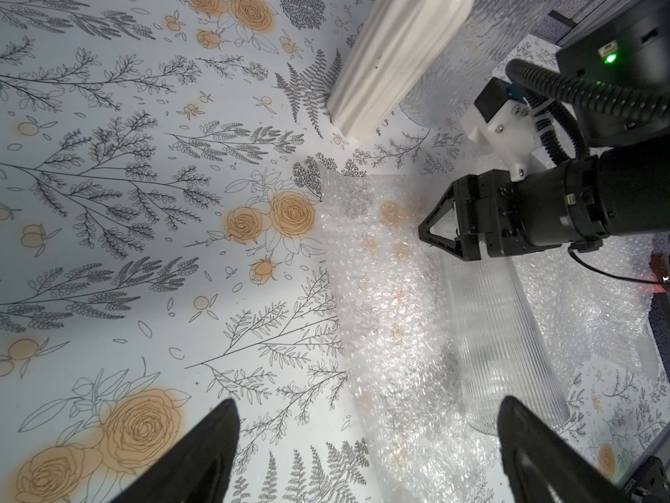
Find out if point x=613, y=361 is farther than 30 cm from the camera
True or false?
True
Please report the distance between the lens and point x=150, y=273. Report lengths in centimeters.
Around 21.1 cm.
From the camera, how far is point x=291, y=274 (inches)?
Looks like 9.7 in.
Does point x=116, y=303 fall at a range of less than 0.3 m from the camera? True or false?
True
